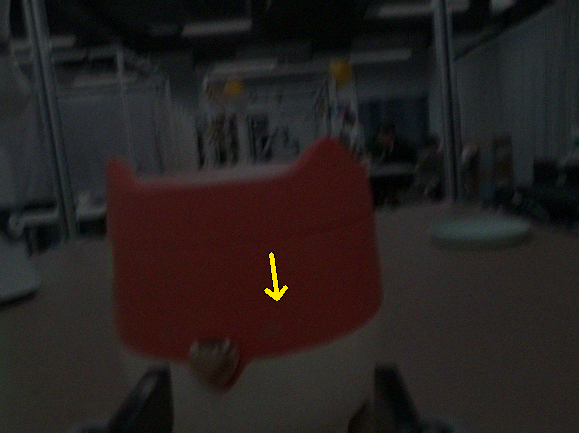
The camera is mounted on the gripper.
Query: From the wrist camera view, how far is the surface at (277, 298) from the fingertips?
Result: approx 8.4cm
